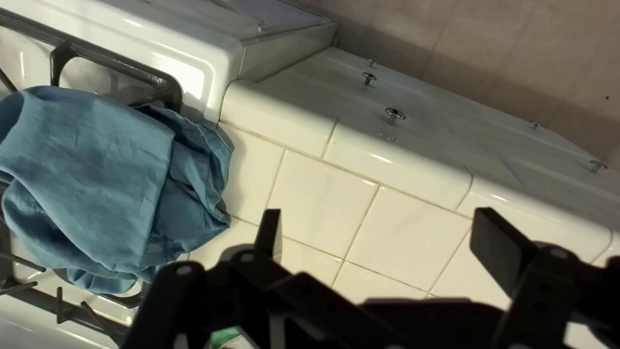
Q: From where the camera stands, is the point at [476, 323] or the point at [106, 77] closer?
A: The point at [476, 323]
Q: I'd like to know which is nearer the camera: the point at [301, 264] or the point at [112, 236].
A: The point at [112, 236]
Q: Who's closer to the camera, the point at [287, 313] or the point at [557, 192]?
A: The point at [287, 313]
